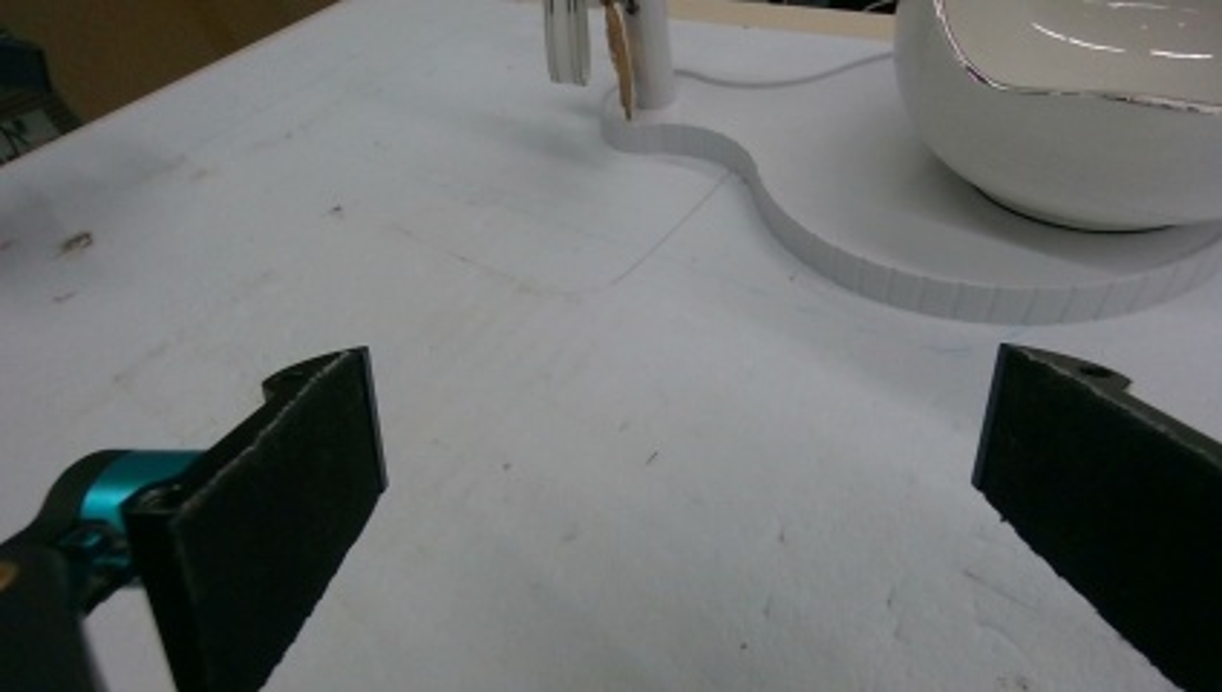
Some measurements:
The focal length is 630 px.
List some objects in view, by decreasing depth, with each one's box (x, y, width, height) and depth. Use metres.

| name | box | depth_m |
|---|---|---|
| white curved platform | [602, 55, 620, 268] | 0.245 |
| white ceramic bowl | [896, 0, 326, 231] | 0.153 |

